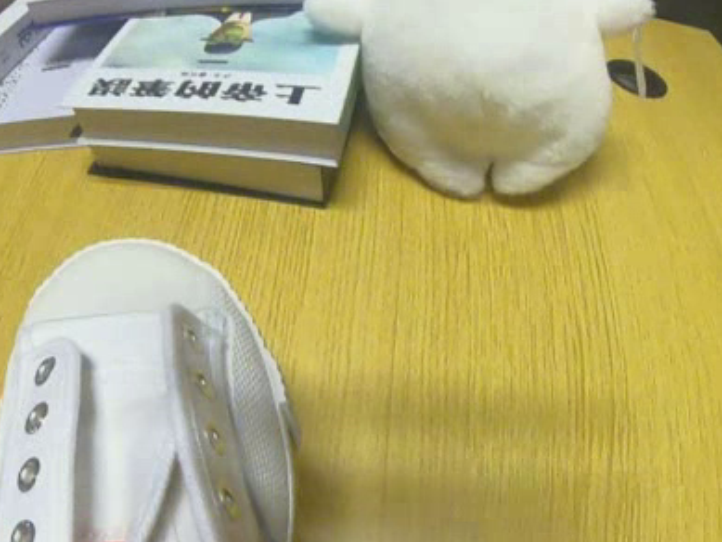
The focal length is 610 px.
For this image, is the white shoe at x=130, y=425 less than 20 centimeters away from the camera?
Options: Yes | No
Yes
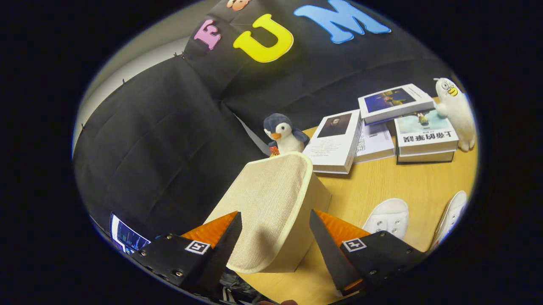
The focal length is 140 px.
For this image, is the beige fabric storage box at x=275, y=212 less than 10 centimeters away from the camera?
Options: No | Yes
No
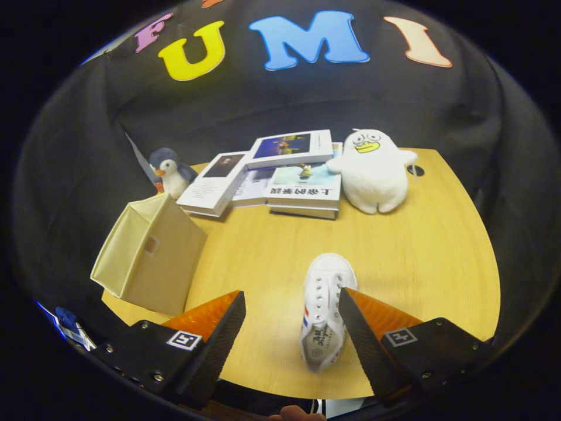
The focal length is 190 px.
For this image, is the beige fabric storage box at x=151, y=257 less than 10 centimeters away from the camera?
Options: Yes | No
No
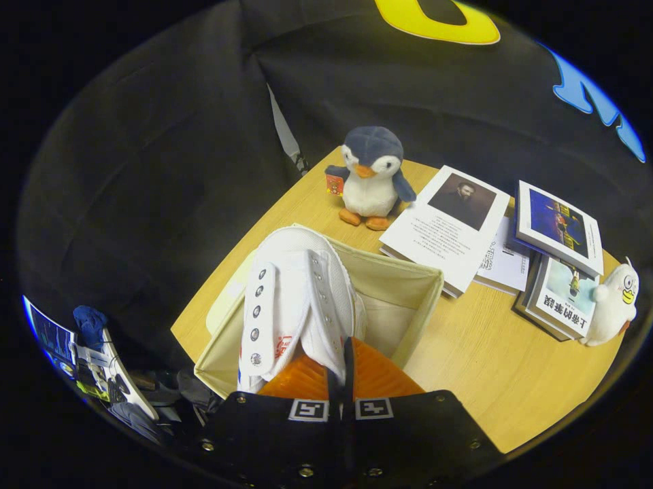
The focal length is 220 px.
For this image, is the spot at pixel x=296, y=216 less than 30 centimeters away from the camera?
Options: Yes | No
No
